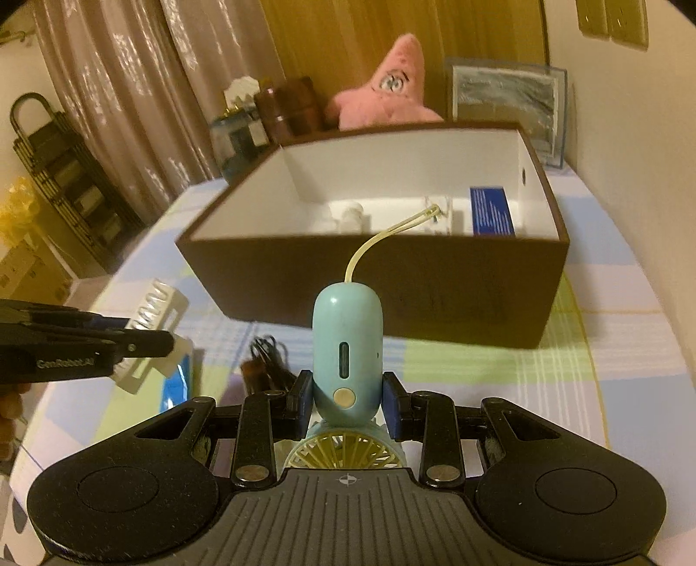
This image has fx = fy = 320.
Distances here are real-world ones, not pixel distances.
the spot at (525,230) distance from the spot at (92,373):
17 inches
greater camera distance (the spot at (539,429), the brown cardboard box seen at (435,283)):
the brown cardboard box seen at (435,283)
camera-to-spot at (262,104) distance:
19 inches
